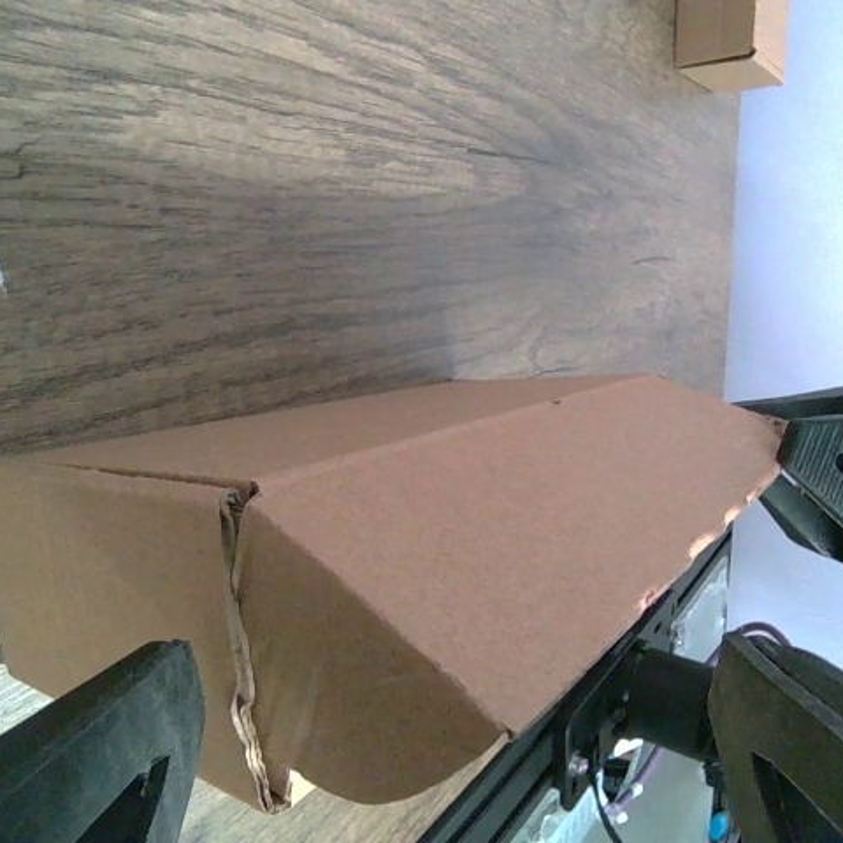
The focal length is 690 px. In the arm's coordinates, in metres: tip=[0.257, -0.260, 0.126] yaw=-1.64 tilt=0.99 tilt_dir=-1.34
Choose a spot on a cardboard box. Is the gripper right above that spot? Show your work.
Cardboard box: pixel (394, 571)
Spot straight below the gripper: (44, 526)
Gap right in the image: about -0.001 m
Gap up in the image: about 0.014 m, after correcting for the viewing angle (in raw pixels, the point is below the landing spot)
Image right, in the arm's axes = (cos(yaw), sin(yaw)) = (cos(-1.64), sin(-1.64)) = (-0.069, -0.998)
Image up, in the arm's axes = (-sin(yaw), cos(yaw)) = (0.998, -0.069)
Move = gap right * image right + gap up * image up = -0.001 * (-0.069, -0.998) + 0.014 * (0.998, -0.069) = (0.014, 0.000) m
Goal = tip + move = (0.257, -0.260) + (0.014, 0.000) = (0.271, -0.260) m
Distance to move = sqrt(0.014^2 + 0.000^2) = 0.014 m
Lined up (within 0.02 m)? 0.014 < 0.02, so yes
